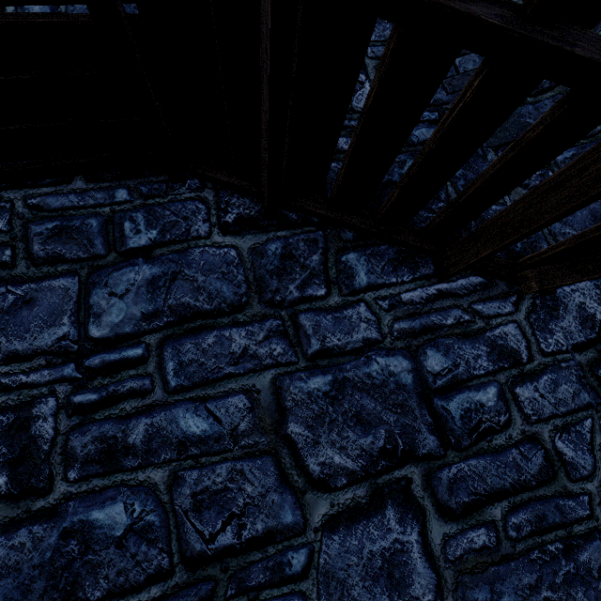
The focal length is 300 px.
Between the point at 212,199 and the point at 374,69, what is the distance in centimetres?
214

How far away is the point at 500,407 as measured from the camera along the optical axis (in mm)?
2283

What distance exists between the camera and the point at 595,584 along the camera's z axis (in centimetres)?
205

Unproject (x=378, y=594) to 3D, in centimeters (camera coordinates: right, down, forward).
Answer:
(49, 185, 189)

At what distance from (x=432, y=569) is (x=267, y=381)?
1.62 meters

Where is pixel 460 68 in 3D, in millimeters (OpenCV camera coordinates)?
(1623, -2357, 3047)

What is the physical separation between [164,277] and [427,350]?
2.07 meters

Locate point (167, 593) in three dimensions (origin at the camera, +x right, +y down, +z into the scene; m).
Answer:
(-0.78, 1.72, 1.76)

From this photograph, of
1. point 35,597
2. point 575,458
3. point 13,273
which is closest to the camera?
point 35,597

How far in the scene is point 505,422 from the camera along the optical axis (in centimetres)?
226

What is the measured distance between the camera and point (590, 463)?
2.26 m

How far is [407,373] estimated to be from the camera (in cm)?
226

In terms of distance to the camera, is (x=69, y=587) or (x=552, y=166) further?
(x=552, y=166)

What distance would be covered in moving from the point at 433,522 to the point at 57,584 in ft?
7.56

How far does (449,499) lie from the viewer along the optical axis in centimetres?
208

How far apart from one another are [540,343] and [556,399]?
44 centimetres

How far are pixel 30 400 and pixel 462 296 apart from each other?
3.18m

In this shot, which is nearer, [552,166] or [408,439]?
[408,439]

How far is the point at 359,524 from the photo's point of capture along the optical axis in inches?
77.6

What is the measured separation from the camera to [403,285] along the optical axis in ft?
8.00

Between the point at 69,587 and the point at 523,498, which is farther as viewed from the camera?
the point at 523,498

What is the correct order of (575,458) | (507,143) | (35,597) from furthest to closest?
(507,143), (575,458), (35,597)

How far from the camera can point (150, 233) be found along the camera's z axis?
7.51 ft
